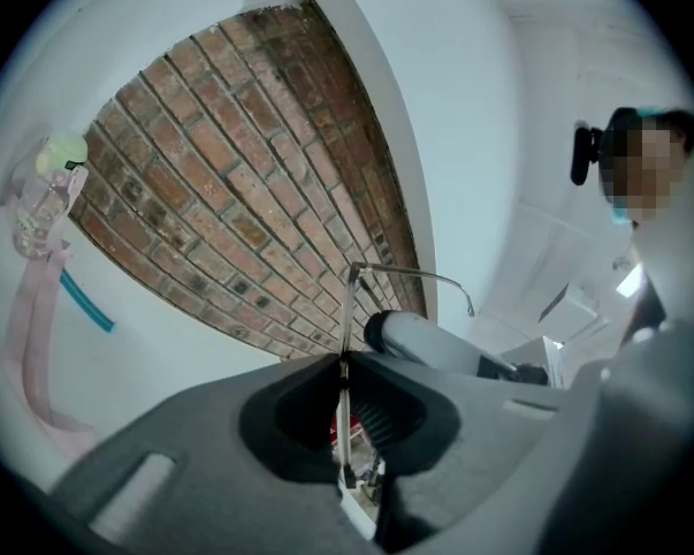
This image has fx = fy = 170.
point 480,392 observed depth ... 2 in
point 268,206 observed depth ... 14 in
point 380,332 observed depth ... 4 in
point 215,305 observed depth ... 15 in
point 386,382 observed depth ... 3 in
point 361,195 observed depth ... 19 in
